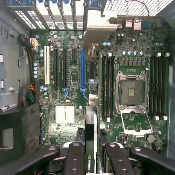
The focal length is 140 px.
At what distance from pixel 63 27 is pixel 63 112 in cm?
19.3

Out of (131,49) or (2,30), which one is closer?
(2,30)

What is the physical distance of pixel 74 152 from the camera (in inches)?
3.65

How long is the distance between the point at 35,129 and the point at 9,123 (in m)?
0.086

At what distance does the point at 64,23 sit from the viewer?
29.0 cm

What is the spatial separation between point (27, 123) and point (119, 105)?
205 millimetres

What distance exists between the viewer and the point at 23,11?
235mm

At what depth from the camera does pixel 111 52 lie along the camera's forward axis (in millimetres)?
337

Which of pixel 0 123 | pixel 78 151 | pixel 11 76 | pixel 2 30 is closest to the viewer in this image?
pixel 78 151

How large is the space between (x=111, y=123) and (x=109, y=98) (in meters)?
0.063

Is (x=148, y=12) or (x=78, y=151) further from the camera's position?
(x=148, y=12)

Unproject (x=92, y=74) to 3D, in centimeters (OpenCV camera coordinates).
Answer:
(1.2, -3.1, 33.7)

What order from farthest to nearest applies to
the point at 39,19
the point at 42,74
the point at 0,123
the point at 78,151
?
the point at 42,74 > the point at 39,19 > the point at 0,123 > the point at 78,151

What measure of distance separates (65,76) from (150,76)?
7.90 inches

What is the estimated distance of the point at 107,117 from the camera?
0.333 m

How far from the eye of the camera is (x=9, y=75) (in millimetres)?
240

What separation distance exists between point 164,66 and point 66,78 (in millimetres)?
234

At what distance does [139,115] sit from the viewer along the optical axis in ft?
1.149

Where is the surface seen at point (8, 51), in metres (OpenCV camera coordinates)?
(-0.131, -0.060, 0.233)

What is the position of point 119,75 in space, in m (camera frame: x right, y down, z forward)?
(0.074, -0.029, 0.342)

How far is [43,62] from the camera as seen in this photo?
13.06 inches

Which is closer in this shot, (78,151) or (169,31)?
(78,151)

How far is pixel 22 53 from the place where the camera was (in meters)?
0.288
